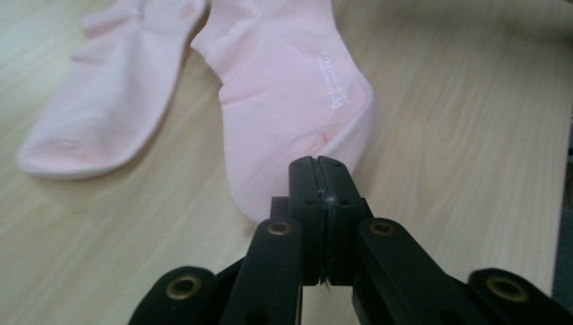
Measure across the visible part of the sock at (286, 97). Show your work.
Physical size ≈ 8.7 cm
Endpoints: (223, 114), (363, 77)
Apparent size = √((363 − 223)² + (114 − 77)²) = 145 px
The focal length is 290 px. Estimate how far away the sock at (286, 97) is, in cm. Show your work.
Depth = focal length × physical size / apparent size = 290 × 8.7 / 145 = 17.4 cm
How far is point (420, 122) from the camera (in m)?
0.199
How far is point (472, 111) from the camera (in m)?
0.205
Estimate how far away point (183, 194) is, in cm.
17.0
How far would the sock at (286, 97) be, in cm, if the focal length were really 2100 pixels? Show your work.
Depth = focal length × physical size / apparent size = 2100 × 8.7 / 145 = 126.0 cm
